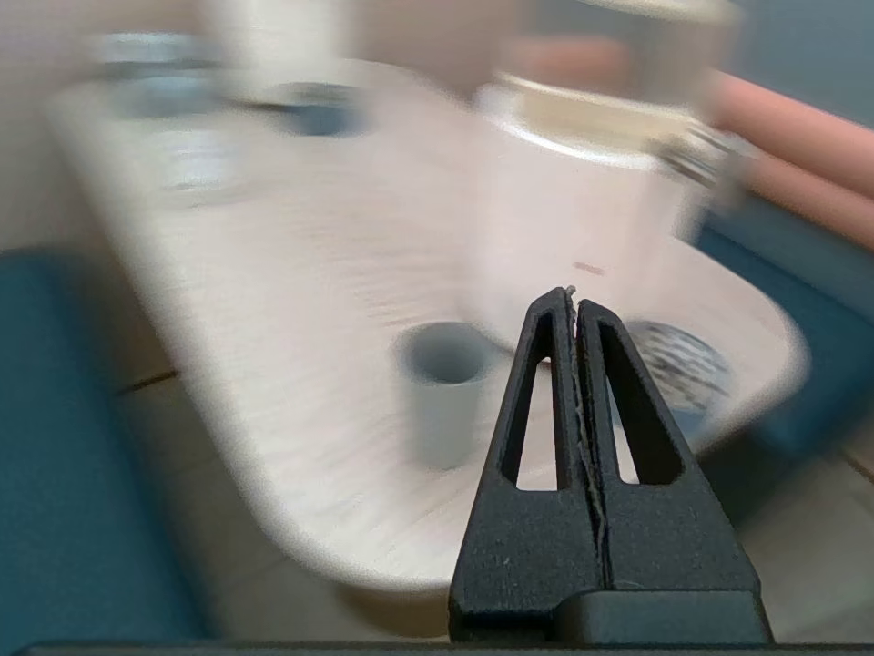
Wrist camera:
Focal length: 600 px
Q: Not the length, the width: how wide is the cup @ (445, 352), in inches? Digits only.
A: 2.3
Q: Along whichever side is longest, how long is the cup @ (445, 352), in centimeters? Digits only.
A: 13.1
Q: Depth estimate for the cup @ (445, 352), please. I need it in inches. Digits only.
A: 19.5
